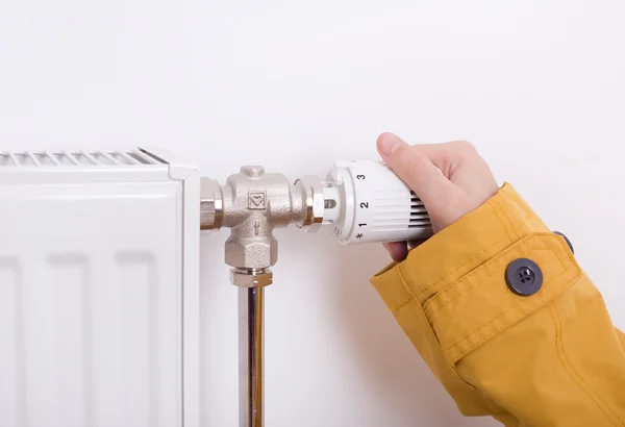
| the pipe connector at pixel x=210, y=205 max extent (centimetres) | 3.0 |
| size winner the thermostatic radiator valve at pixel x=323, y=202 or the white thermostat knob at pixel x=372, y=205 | thermostatic radiator valve |
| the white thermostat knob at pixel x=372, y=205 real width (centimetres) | 5.0 |
